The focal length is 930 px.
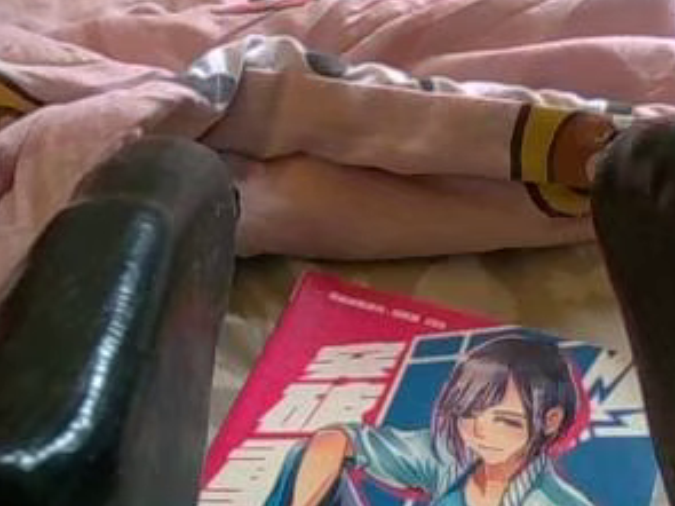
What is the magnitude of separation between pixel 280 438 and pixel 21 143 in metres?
0.14

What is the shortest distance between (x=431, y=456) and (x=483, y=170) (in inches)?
4.46

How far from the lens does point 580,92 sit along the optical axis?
38.0 cm

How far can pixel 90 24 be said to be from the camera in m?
0.45

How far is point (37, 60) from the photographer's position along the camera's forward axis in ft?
1.29

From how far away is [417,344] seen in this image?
0.35m

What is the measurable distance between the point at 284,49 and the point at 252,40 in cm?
1.5

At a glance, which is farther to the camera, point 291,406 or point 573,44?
point 573,44

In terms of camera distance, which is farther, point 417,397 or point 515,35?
point 515,35

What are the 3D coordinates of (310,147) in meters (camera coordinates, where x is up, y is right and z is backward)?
(0.040, -0.010, -0.365)

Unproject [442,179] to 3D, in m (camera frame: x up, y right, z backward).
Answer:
(0.028, 0.042, -0.366)

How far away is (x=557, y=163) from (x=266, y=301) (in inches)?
4.92

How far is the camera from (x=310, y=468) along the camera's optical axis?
0.31 meters

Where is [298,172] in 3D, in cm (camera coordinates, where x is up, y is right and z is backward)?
(3.1, -1.5, -36.8)

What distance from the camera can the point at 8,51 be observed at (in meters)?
0.40

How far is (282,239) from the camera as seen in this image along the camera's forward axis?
37.2cm

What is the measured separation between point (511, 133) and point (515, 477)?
0.13 meters

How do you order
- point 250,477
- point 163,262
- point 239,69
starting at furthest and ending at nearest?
point 239,69 > point 250,477 > point 163,262

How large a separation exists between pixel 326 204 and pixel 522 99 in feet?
0.28

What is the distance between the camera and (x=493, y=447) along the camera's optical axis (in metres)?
0.32

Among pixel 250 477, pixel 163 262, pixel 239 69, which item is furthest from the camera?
pixel 239 69

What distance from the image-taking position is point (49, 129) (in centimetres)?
33.4

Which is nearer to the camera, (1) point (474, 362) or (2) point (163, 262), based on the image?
(2) point (163, 262)
